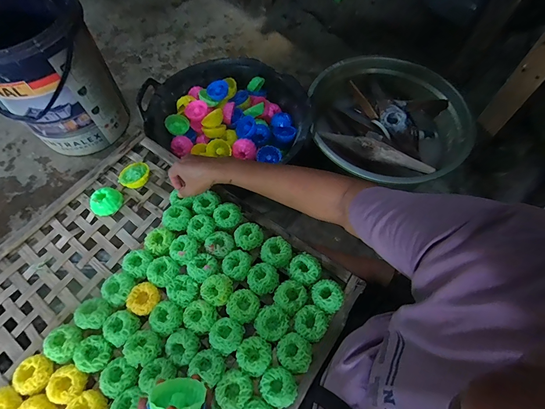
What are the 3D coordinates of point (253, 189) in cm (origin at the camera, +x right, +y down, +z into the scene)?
(-3.2, -2.5, 51.2)

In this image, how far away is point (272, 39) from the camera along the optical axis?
117.7 cm

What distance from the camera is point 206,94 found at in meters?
0.851

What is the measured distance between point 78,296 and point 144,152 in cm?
32.1

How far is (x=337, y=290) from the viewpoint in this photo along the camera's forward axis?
487 mm

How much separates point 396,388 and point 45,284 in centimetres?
58.1

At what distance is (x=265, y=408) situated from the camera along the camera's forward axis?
16.67 inches

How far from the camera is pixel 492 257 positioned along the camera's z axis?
22.3 centimetres

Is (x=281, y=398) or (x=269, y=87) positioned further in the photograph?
(x=269, y=87)

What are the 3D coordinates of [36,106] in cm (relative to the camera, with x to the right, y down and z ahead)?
(-56.9, -23.6, 74.3)

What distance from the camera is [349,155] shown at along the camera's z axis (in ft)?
2.659

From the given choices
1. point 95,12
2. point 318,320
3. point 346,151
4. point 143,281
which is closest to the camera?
point 318,320

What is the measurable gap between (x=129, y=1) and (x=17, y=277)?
1.194 metres

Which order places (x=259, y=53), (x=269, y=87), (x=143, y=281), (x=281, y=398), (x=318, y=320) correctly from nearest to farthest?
(x=281, y=398), (x=318, y=320), (x=143, y=281), (x=269, y=87), (x=259, y=53)

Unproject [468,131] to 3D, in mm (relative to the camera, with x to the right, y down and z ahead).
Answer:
(495, -185, 780)

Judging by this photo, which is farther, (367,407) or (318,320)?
(318,320)

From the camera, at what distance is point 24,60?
0.639 meters

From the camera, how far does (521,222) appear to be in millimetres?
228

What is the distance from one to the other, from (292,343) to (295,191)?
9.03 inches

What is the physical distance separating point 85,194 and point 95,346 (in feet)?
1.030

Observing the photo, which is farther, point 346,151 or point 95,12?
point 95,12

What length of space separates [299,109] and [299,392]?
0.650 metres

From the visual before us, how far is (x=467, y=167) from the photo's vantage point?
0.859 m
